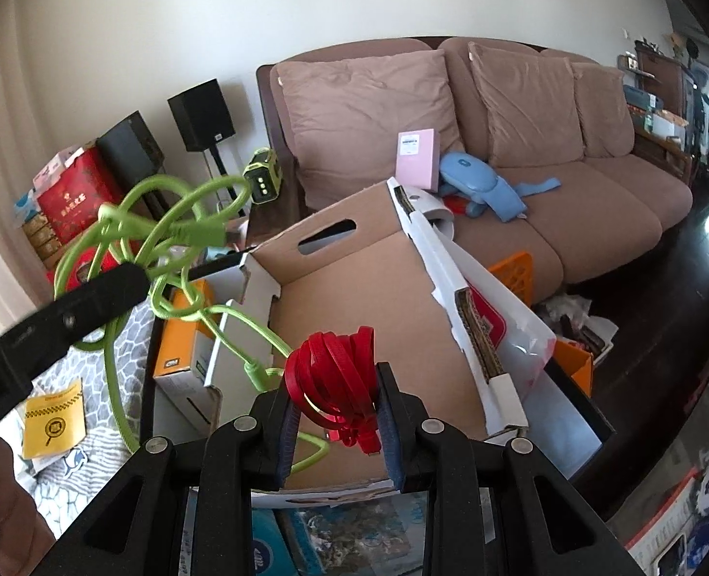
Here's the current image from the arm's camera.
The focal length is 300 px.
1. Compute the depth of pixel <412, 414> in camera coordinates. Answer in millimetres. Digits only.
87
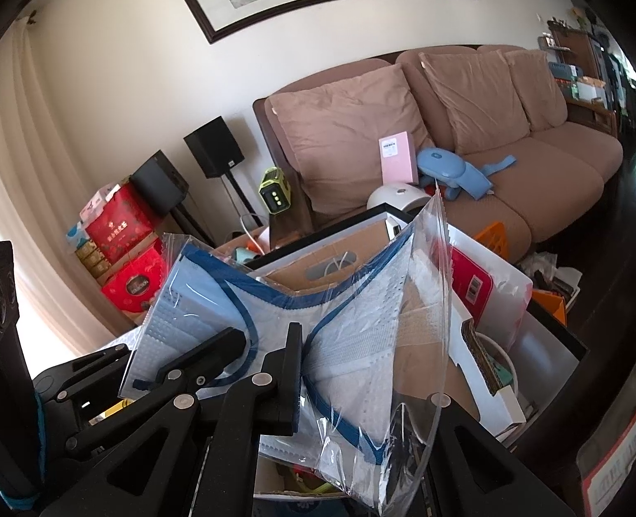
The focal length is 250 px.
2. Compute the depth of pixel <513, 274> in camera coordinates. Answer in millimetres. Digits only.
172
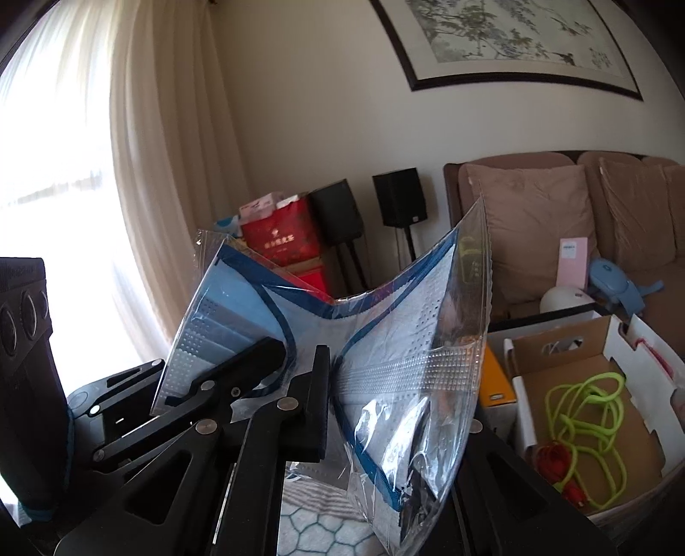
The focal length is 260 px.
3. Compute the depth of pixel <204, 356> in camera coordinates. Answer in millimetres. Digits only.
113
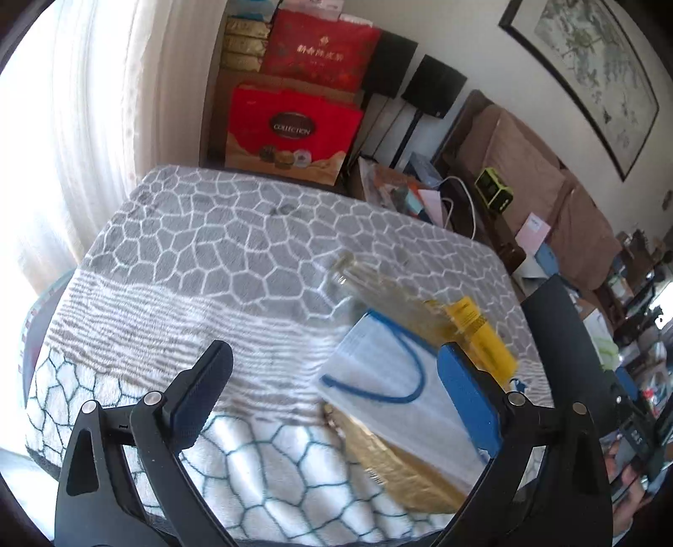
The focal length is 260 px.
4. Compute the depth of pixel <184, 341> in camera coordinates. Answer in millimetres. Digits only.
173
